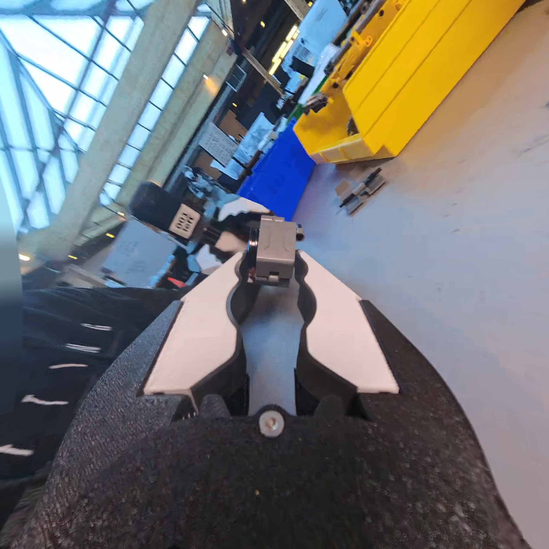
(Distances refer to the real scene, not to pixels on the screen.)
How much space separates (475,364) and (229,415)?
4.97 inches

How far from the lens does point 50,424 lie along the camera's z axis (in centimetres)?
20.9

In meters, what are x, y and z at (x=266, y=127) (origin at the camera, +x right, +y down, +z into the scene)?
(-0.087, -1.688, 2.638)

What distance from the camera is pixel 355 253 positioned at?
0.798ft

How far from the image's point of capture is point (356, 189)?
0.284 m

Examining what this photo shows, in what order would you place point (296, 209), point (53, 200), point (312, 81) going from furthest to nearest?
1. point (53, 200)
2. point (312, 81)
3. point (296, 209)

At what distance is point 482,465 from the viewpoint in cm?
4.9

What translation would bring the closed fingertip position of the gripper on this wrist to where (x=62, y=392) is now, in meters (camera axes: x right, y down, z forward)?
(-0.214, 0.134, 0.080)

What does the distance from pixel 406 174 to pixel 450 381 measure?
212 millimetres

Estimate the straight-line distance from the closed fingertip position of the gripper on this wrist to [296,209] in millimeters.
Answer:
367

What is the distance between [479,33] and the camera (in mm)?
242

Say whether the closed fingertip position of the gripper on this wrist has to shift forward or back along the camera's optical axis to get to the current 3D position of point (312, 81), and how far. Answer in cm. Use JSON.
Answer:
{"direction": "forward", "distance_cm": 46.9}

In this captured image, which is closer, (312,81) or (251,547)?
(251,547)

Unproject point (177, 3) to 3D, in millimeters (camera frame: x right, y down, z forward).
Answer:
(-1602, -4458, 3790)

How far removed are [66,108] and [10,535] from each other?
6972 millimetres

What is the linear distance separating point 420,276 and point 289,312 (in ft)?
0.497

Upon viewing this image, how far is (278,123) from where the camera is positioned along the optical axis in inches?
88.50

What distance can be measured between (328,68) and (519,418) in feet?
1.666

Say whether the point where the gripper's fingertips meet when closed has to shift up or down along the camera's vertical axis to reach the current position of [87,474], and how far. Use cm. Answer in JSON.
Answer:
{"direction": "down", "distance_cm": 5.5}

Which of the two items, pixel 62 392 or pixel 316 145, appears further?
pixel 316 145

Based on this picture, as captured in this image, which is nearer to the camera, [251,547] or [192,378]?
[251,547]

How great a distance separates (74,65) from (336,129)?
266.32 inches

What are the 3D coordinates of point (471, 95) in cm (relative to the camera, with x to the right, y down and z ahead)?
(19.8, -18.0, 23.1)

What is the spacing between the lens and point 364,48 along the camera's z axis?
277 millimetres

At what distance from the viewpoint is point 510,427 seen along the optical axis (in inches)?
3.75

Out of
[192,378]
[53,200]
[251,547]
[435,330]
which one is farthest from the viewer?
[53,200]

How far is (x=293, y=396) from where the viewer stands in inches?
7.90
